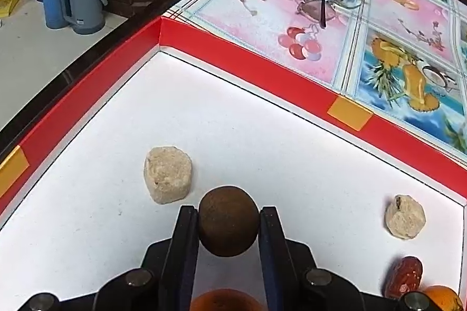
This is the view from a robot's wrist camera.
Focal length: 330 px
Query: will need to grip the beige rough ball located at (x=168, y=168), how wide is it
Measure in inches. Digits only.
Result: 0.9
Query: Estimate how far from the lens the beige rough ball located at (x=168, y=168) is. Measure in inches. Digits only.
Result: 5.7
